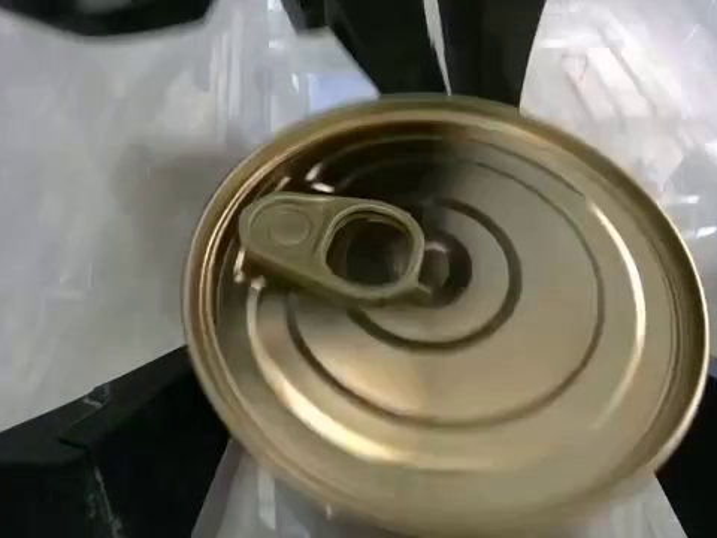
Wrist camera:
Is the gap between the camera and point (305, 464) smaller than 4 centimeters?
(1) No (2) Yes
1
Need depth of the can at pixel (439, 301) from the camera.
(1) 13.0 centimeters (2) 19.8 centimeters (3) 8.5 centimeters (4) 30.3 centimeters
3
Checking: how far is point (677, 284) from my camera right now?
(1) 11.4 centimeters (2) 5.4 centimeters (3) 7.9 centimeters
3
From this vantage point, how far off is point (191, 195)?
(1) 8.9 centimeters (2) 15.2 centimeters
2
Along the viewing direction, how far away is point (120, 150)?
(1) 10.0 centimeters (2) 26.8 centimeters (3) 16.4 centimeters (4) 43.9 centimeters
3
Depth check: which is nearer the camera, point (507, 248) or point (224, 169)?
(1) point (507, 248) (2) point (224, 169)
1
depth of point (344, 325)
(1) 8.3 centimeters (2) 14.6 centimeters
1
